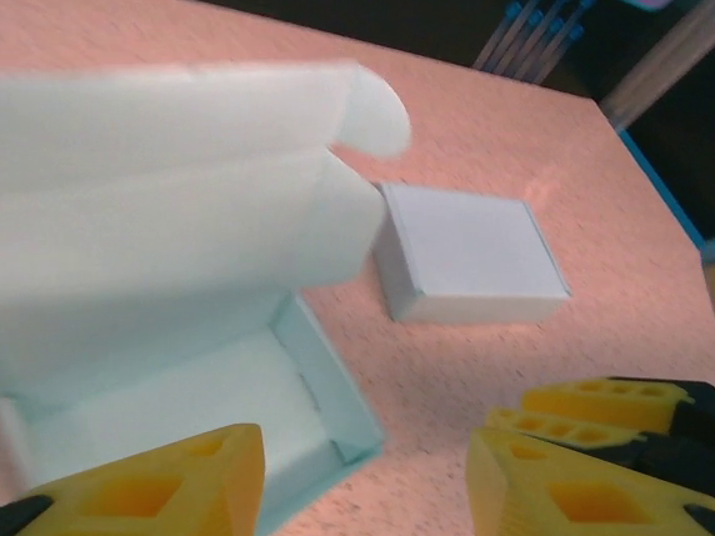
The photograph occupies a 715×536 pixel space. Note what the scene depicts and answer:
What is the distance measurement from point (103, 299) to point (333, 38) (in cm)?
44.8

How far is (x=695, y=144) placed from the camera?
68.1cm

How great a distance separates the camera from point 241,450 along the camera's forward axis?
0.260ft

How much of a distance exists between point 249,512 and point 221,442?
0.015 metres

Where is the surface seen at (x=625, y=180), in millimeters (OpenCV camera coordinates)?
(360, -118, 649)

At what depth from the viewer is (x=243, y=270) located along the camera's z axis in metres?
0.247

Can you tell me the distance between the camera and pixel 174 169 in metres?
0.173

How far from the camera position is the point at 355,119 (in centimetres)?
21.1

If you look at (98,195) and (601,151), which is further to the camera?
(601,151)

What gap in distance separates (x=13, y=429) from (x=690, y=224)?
2.587 ft

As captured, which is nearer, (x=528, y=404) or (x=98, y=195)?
(x=98, y=195)

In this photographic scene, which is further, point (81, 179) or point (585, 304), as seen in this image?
point (585, 304)

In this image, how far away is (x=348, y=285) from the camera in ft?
1.188

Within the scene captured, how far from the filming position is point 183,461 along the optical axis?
0.074 metres

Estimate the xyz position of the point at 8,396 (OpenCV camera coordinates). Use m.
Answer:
(-0.154, 0.057, 0.211)

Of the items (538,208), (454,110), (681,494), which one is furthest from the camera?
(454,110)

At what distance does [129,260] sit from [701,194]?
0.754m

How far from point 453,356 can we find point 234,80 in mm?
263

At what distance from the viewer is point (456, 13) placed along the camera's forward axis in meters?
0.570

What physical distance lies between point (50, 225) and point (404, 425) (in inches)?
9.31

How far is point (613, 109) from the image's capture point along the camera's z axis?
0.758m

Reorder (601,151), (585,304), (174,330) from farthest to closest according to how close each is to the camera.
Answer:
(601,151) > (585,304) > (174,330)

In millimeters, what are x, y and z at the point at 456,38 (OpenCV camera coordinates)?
(123, -284, 599)
